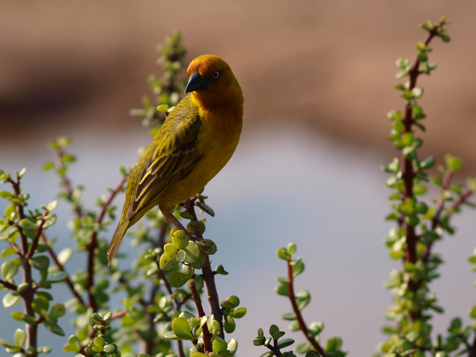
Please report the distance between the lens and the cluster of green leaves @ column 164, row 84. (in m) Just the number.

0.521

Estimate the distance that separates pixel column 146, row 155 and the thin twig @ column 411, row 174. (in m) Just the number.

0.192

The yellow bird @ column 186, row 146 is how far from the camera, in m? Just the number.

0.512

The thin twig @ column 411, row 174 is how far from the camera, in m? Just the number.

0.454

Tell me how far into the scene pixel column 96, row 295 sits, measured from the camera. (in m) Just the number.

0.472

